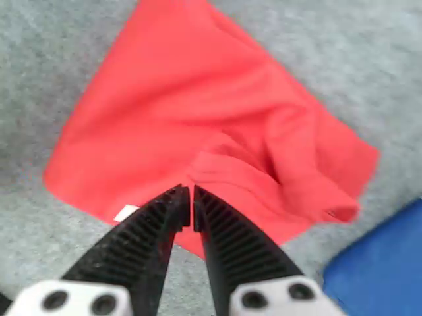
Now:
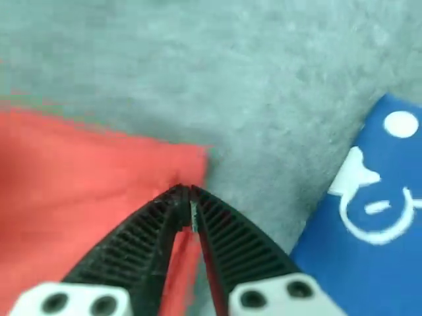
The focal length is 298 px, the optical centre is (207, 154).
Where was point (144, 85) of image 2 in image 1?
[360, 93]
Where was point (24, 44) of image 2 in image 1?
[311, 38]
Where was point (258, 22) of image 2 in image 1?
out of view
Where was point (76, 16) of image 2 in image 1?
[350, 36]
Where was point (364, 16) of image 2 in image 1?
out of view
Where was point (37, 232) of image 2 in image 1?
[248, 154]
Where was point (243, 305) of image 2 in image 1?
on the gripper
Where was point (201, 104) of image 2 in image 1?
[383, 117]
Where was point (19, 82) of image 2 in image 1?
[291, 58]
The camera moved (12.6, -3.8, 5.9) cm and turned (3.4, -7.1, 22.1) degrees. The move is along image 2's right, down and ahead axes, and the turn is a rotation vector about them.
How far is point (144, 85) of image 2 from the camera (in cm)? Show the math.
Same point in image 1: (360, 93)
Lens distortion: small
Without the rotation = (360, 93) rotated by (-3.4, 7.1, -22.1) degrees = (372, 44)
Parallax in x = 372 − 144 = 228 px
Pixels from centre = 372 − 207 = 165 px
Depth = (focal length × move right − pixels from centre × move ahead) ÷ parallax = (298 × 12.6 − 165 × 5.9) ÷ 228 = (3754.8 − 973.5) ÷ 228 = 2781.3 ÷ 228 = 12.2 cm
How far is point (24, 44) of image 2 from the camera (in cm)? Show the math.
Same point in image 1: (311, 38)
Lens distortion: small
Without the rotation = (311, 38) rotated by (-3.4, 7.1, -22.1) degrees = (300, 15)
Parallax in x = 300 − 24 = 276 px
Pixels from centre = 300 − 207 = 93 px
Depth = (focal length × move right − pixels from centre × move ahead) ÷ parallax = (298 × 12.6 − 93 × 5.9) ÷ 276 = (3754.8 − 548.7) ÷ 276 = 3206.1 ÷ 276 = 11.6 cm
